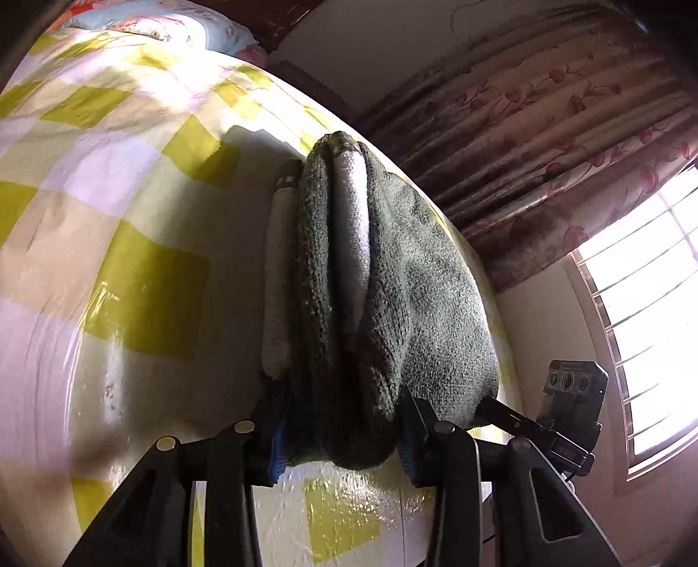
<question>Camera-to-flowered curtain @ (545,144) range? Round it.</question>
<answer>roughly 22 inches</answer>
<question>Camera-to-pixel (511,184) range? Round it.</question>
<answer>roughly 25 inches</answer>
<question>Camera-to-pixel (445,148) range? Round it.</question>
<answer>roughly 36 inches</answer>
